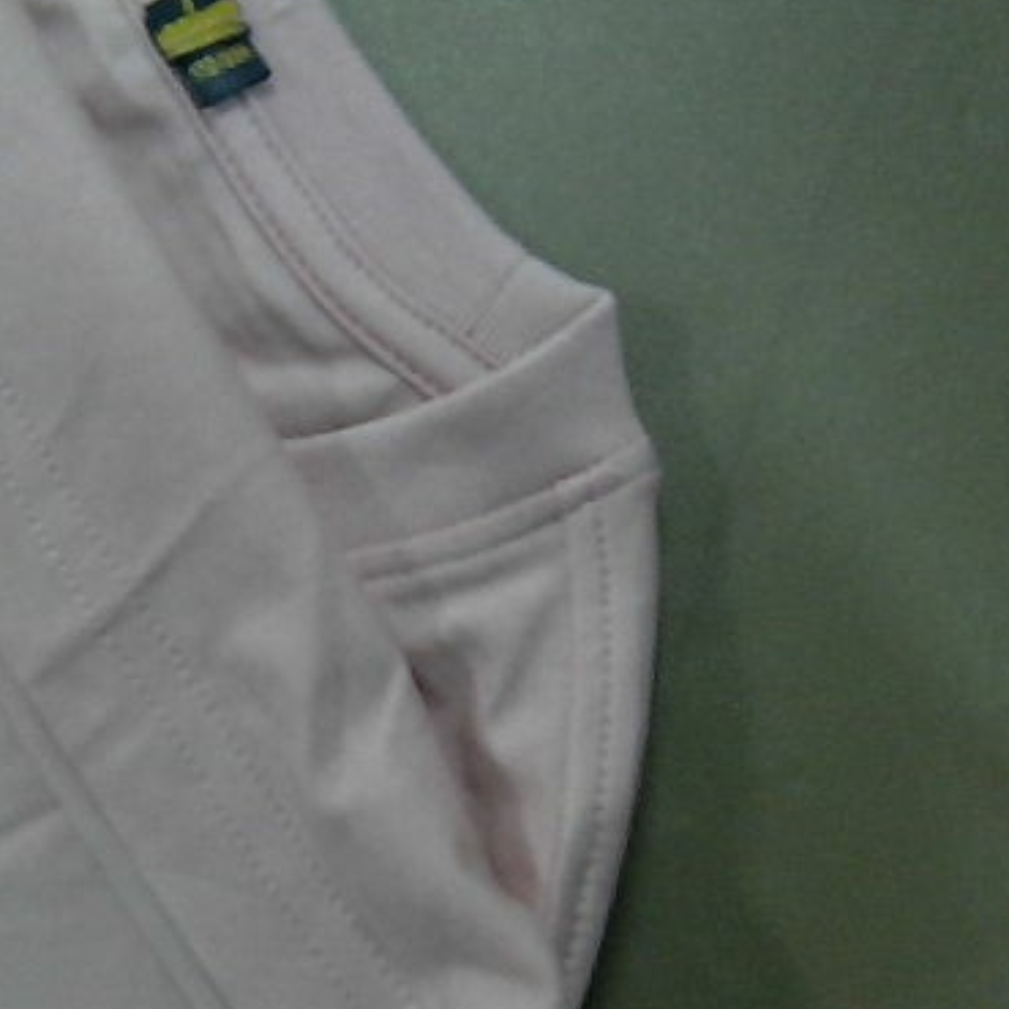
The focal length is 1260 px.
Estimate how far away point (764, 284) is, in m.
0.173
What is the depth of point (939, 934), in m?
0.166
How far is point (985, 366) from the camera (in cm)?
17.0
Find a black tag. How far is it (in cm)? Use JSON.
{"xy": [200, 36], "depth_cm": 18.2}
